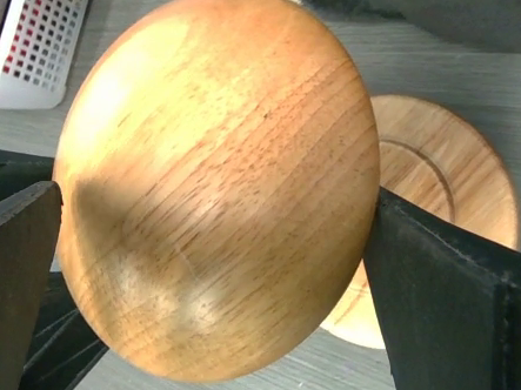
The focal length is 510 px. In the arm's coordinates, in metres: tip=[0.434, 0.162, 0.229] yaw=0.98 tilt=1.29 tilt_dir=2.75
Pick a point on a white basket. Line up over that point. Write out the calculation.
White basket: at (35, 49)
Where the gripper would land: (204, 194)
Error right in the picture ≈ -0.312 m
Error up in the picture ≈ 0.217 m
Picture right, in the arm's axes = (cos(yaw), sin(yaw)) = (cos(0.98), sin(0.98)) = (0.557, 0.830)
Picture up, in the arm's axes = (-sin(yaw), cos(yaw)) = (-0.830, 0.557)
Move = error right * picture right + error up * picture up = -0.312 * (0.557, 0.830) + 0.217 * (-0.830, 0.557) = (-0.354, -0.138) m
New position = tip + move = (0.434, 0.162) + (-0.354, -0.138) = (0.080, 0.024) m
Distance to move = sqrt((-0.354)^2 + (-0.138)^2) = 0.380 m
Already lined up (within 0.02 m)? 0.380 >= 0.02, so no
